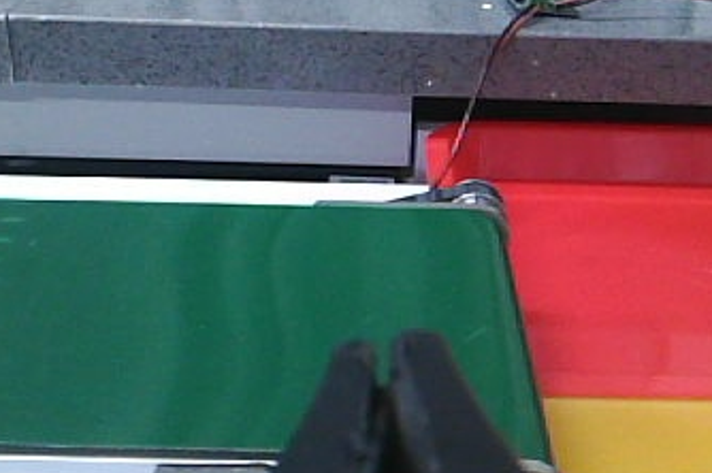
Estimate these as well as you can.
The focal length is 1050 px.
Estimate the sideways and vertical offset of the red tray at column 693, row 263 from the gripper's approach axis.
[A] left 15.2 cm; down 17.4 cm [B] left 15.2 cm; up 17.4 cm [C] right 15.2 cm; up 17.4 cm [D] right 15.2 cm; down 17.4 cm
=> D
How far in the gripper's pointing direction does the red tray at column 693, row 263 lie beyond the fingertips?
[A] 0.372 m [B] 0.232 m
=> A
